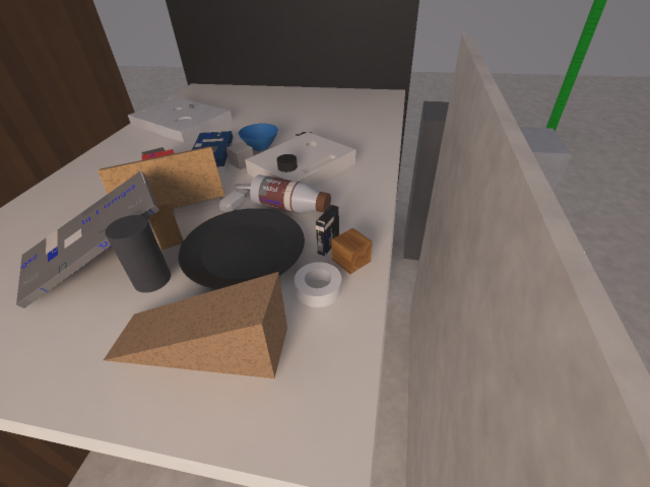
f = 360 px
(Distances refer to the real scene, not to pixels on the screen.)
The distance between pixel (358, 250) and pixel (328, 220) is 55 mm.
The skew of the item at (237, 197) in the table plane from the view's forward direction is 31°.
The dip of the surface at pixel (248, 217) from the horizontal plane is 21°.
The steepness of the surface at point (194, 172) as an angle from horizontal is 71°.
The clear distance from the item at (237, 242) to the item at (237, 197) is 15 mm.
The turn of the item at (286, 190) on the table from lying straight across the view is 22°.
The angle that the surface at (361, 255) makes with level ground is 89°.
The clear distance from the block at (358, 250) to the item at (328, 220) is 12 mm.
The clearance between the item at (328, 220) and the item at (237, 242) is 18 mm.
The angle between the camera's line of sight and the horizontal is 40°.
